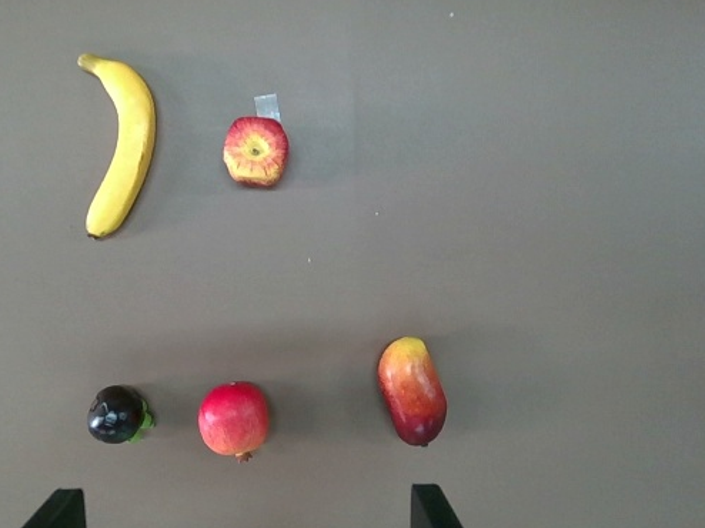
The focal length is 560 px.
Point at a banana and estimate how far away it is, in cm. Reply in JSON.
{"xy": [129, 92], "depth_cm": 56.5}
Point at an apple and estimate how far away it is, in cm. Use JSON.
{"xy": [256, 151], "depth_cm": 53.8}
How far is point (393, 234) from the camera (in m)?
0.609
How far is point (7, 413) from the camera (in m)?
0.648
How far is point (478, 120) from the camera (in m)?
0.588
